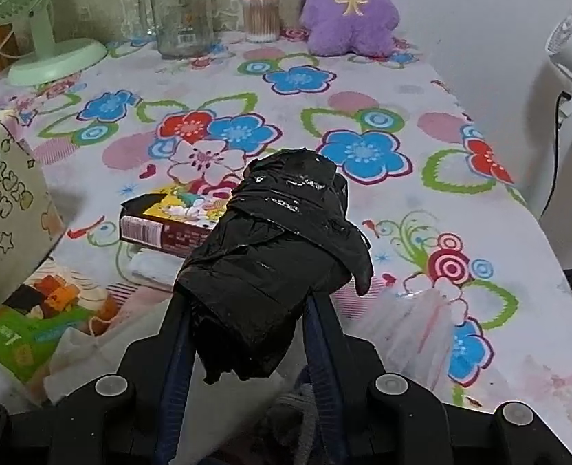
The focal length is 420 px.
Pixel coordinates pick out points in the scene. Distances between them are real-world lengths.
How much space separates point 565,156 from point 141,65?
71.4 cm

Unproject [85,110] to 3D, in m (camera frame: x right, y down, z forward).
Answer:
(-0.230, -0.139, 0.434)

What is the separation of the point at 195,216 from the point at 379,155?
0.588 feet

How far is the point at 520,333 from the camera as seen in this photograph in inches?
8.22

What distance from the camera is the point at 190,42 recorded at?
53.7cm

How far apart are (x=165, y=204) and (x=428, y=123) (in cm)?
27.1

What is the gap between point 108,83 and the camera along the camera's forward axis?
0.50m

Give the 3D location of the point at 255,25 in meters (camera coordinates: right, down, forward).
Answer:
(-0.042, -0.310, 0.582)

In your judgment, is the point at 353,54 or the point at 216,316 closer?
the point at 216,316

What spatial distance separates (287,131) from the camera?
14.77 inches

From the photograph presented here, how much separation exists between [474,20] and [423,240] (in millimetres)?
576

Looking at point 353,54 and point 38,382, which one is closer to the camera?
point 38,382

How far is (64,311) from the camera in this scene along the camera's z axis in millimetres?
198

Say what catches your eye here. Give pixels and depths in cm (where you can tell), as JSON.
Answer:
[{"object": "clear plastic bag", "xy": [411, 332]}, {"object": "flowered tablecloth", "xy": [363, 153], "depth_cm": 34.8}, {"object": "glass jar", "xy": [181, 16]}]

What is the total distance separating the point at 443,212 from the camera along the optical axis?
28.8 centimetres

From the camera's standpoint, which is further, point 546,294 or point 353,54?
point 353,54

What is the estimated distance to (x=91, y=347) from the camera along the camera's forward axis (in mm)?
166

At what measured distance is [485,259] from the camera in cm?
25.3
